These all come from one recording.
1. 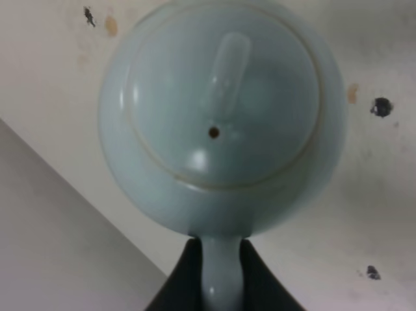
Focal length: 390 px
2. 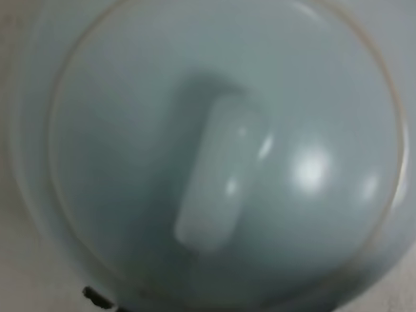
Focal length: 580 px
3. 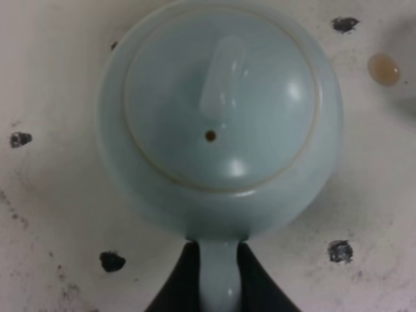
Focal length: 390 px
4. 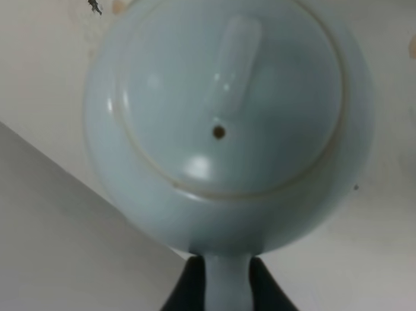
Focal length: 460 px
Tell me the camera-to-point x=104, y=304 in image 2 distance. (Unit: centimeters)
17.0 centimetres
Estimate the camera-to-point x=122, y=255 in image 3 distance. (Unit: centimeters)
18.9 centimetres
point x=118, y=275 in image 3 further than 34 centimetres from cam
no
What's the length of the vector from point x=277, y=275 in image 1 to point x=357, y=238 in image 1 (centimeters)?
8.5 centimetres
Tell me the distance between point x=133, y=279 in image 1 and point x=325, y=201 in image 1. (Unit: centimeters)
24.7 centimetres
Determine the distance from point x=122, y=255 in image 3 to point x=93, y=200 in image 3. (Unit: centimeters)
3.0 centimetres
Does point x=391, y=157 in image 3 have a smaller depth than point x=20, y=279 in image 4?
yes
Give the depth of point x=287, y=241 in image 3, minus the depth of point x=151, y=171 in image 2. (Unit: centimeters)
10.6 centimetres
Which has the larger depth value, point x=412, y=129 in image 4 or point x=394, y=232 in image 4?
point x=394, y=232 in image 4
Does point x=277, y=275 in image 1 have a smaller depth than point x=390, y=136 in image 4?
no
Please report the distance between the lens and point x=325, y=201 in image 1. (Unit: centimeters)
23.6 centimetres
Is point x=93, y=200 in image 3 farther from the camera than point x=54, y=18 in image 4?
no
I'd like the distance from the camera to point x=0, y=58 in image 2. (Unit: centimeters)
15.2 centimetres
